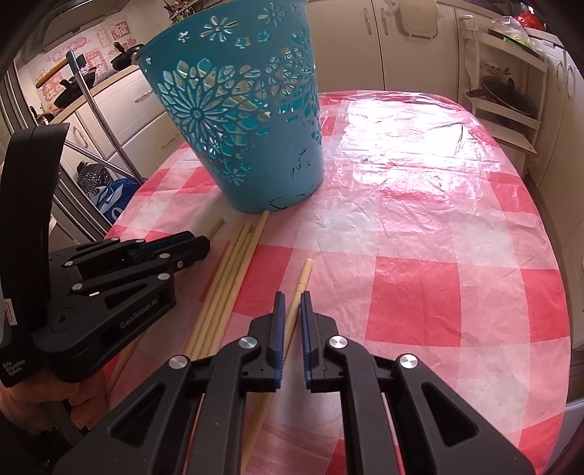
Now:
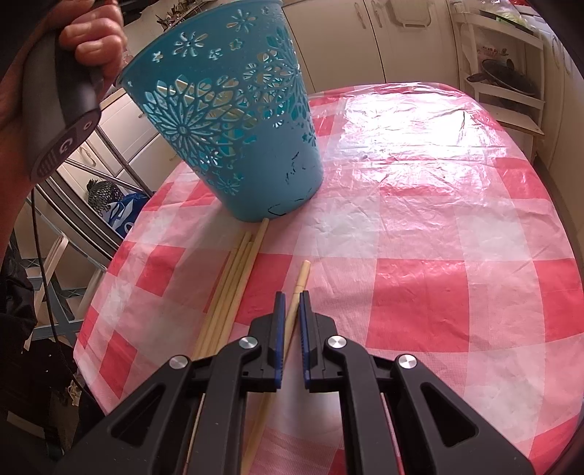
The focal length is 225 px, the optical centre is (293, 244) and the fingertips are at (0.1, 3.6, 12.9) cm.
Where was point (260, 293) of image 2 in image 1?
[260, 283]
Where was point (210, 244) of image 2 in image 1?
[207, 232]
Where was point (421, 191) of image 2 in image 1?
[419, 197]
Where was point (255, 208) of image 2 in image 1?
[257, 199]
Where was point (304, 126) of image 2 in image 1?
[313, 124]
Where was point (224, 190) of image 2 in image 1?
[228, 179]
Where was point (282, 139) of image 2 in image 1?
[293, 134]
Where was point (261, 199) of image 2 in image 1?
[265, 191]
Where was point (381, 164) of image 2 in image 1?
[381, 168]
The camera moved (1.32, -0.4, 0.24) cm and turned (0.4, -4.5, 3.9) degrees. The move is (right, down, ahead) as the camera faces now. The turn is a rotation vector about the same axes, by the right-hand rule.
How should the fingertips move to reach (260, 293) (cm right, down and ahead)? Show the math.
Match in image 1: (260, 283)
Lens distortion: small
Without the rotation = (260, 283) rotated by (-0.4, 4.5, -3.9) degrees = (281, 286)
Shift in x = 281 − 260 = 21 px
Pixels from centre = 281 − 293 = -12 px
Depth = (focal length × move right − pixels from centre × move ahead) ÷ shift = (225 × 1.32 − (-12) × 0.24) ÷ 21 = (297 − (-2.88)) ÷ 21 = 299.88 ÷ 21 = 14.3 cm
Right of the camera = (x − centre x) × depth ÷ focal length = (260 − 293) × 14.3 ÷ 225 = -2.1 cm
Down from the camera = (y − centre y) × depth ÷ focal length = (293 − 244) × 14.3 ÷ 225 = 3.1 cm
From the fingertips = (right, down, depth) − fingertips = (-2.1, 3.1, 14.3) − (0.1, 3.6, 12.9) = (-2.2, -0.5, 1.4) cm
Between the fingers? maybe
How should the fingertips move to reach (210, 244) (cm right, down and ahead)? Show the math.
Match in image 1: (207, 232)
Lens distortion: small
Without the rotation = (207, 232) rotated by (-0.4, 4.5, -3.9) degrees = (226, 239)
Shift in x = 226 − 210 = 16 px
Pixels from centre = 226 − 293 = -67 px
Depth = (focal length × move right − pixels from centre × move ahead) ÷ shift = (225 × 1.32 − (-67) × 0.24) ÷ 16 = (297 − (-16.08)) ÷ 16 = 313.08 ÷ 16 = 19.6 cm
Right of the camera ≈ -7.6 cm
Down from the camera ≈ 0.0 cm
From the fingertips = (right, down, depth) − fingertips = (-7.6, 0.0, 19.6) − (0.1, 3.6, 12.9) = (-7.7, -3.6, 6.7) cm
Between the fingers? no
